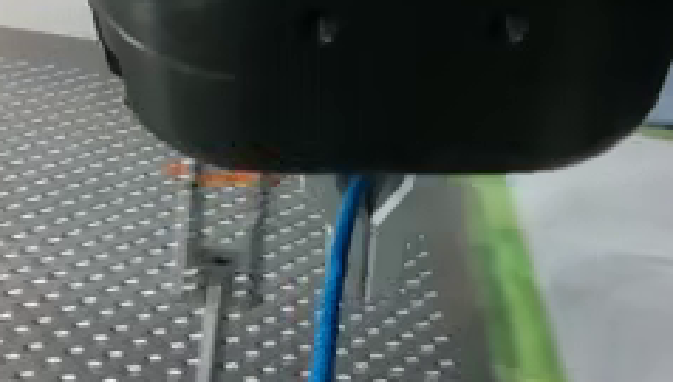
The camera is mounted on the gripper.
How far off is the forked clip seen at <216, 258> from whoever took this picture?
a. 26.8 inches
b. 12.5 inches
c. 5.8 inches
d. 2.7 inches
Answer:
b. 12.5 inches
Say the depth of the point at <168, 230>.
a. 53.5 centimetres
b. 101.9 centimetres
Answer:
a. 53.5 centimetres
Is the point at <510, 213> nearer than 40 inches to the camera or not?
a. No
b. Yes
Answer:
b. Yes
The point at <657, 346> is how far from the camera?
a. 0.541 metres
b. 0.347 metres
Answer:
a. 0.541 metres
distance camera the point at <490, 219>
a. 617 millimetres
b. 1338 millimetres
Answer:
a. 617 millimetres
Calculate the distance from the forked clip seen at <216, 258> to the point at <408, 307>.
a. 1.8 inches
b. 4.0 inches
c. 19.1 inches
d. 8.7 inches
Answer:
d. 8.7 inches
